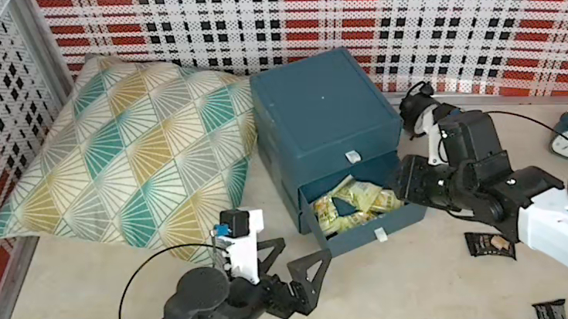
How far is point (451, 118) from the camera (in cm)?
71.2
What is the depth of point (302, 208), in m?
0.945
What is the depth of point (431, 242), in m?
1.015
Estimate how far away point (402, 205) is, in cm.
95.5
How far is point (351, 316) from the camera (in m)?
0.922
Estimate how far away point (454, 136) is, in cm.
68.9
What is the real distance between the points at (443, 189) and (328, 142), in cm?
20.9
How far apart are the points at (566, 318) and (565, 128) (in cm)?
37.5
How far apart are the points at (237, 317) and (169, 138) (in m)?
0.392
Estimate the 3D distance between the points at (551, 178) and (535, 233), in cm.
7.6
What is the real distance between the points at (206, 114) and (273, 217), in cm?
22.9
